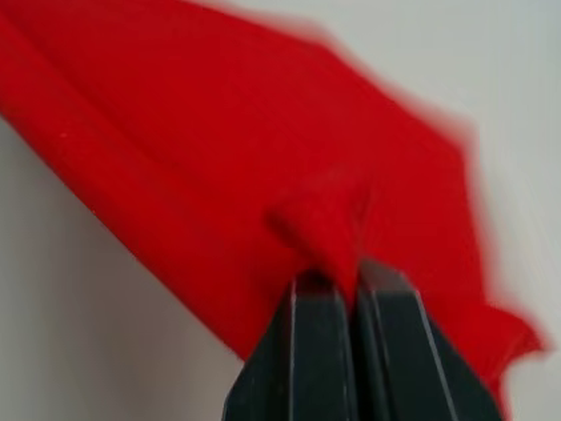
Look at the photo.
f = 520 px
Question: From this vantage point, how far off is point (396, 304)? (Unit: cm)
Answer: I'd say 7.0 cm.

Question: Point (333, 55) vs point (253, 388): is the first one nearer the camera?
Answer: No

Question: how far away is point (333, 55) from point (341, 308)
(Unit: cm)
Answer: It's about 37.1 cm.

Question: distance from camera to point (352, 276)? (Unit: cm)
Answer: Point (352, 276) sits about 7.8 cm away.

Question: Distance of point (247, 384) from the lens? (Unit: cm)
Answer: The depth is 6.4 cm.

Question: How far into the scene is point (488, 401), counting from the camera? (Unit: cm)
Answer: The depth is 6.0 cm.

Question: Could you estimate how far point (341, 308) is from the camera? (Unit: cm)
Answer: I'd estimate 7.1 cm.

